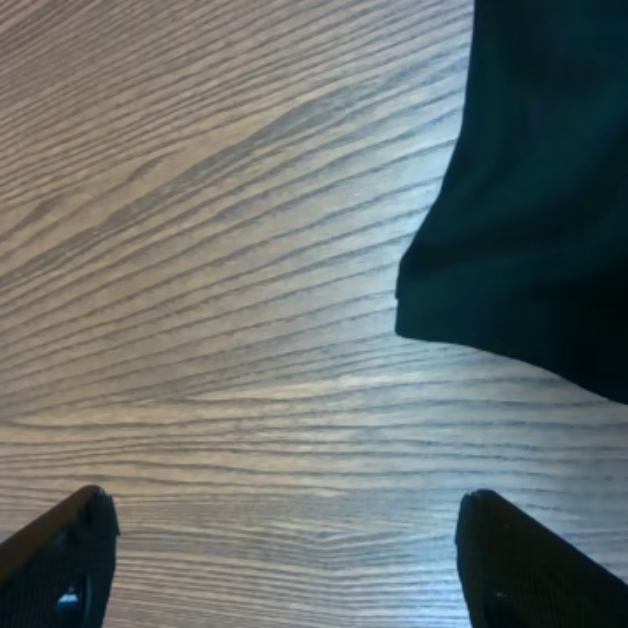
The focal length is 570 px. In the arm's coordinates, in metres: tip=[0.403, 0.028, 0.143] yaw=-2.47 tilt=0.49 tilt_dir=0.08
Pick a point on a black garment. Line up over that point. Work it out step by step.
Black garment: pixel (625, 259)
Going straight down, the gripper lands at: (435, 343)
Gap right in the picture ≈ 0.064 m
Gap up in the picture ≈ 0.037 m
Picture right, in the arm's axes = (cos(yaw), sin(yaw)) = (cos(-2.47), sin(-2.47)) = (-0.783, -0.622)
Picture up, in the arm's axes = (-sin(yaw), cos(yaw)) = (0.622, -0.783)
Move = gap right × picture right + gap up × picture up = 0.064 × (-0.783, -0.622) + 0.037 × (0.622, -0.783) = (-0.027, -0.069) m
Goal = tip + move = (0.403, 0.028) + (-0.027, -0.069) = (0.376, -0.041) m
Distance to move = √((-0.027)² + (-0.069)²) = 0.074 m
Lined up to begin with (within 0.02 m)? 0.074 ≥ 0.02, so no
